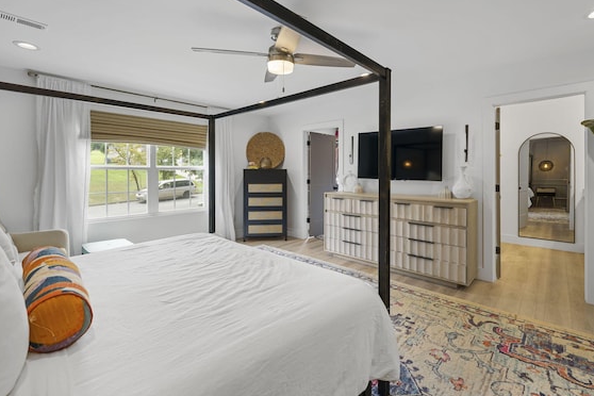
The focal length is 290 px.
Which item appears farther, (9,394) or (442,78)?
(442,78)

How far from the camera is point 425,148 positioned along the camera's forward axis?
3588 mm

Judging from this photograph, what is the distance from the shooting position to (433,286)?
10.3ft

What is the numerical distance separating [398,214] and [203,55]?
2796 millimetres

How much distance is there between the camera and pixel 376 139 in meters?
4.09

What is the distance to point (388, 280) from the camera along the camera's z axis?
1584mm

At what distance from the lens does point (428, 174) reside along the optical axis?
3.59 m

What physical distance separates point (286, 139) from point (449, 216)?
11.1 feet

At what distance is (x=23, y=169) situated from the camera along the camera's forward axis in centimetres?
343

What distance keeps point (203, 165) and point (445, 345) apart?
14.2ft

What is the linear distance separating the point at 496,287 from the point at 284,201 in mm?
3398

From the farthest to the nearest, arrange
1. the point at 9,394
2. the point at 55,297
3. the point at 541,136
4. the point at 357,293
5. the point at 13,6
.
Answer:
1. the point at 541,136
2. the point at 13,6
3. the point at 357,293
4. the point at 55,297
5. the point at 9,394

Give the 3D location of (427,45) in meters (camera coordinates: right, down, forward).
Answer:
(1.21, -1.41, 2.54)

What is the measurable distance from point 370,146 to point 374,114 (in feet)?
1.56

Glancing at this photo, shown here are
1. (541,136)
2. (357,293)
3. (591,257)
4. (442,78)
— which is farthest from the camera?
(541,136)

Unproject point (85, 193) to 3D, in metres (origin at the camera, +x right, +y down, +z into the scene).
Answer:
(-2.66, -0.07, 3.78)

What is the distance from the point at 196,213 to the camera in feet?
16.4

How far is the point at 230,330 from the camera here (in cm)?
107

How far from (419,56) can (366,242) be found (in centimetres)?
230

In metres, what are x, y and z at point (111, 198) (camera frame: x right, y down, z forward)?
(-2.56, 0.00, 4.13)

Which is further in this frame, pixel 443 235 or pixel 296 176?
pixel 296 176

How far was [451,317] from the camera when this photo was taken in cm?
243

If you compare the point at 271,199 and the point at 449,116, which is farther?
the point at 271,199
